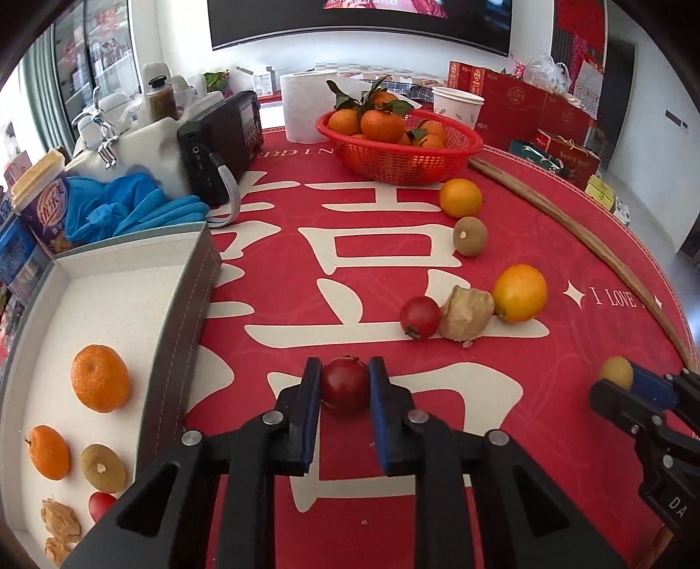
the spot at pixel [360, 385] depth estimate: 0.106 m.
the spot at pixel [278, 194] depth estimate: 0.231 m.
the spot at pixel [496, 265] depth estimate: 0.172 m.
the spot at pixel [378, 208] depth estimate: 0.212 m.
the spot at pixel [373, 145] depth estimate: 0.182 m.
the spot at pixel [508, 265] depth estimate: 0.172 m.
